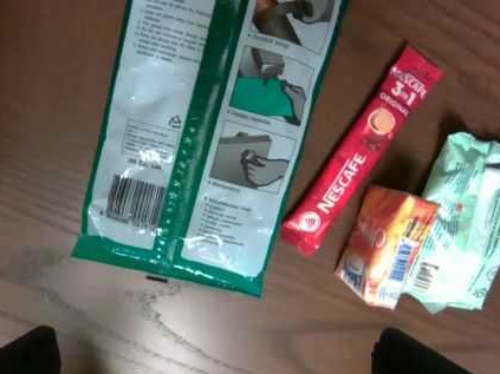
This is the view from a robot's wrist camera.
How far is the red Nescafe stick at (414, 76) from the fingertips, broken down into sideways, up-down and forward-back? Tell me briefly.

Shift 13.5 centimetres right, 4.2 centimetres up and 20.1 centimetres forward.

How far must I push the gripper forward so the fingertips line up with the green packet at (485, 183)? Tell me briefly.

17.5 centimetres from the fingertips.

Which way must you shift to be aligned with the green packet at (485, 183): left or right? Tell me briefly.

Right for the green packet at (485, 183).

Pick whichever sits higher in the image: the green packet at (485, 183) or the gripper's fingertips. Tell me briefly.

In the image, the green packet at (485, 183) appears higher than the gripper's fingertips.

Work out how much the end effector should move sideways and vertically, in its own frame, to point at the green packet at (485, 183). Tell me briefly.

The gripper should go 18.8 centimetres right and 2.5 centimetres down.

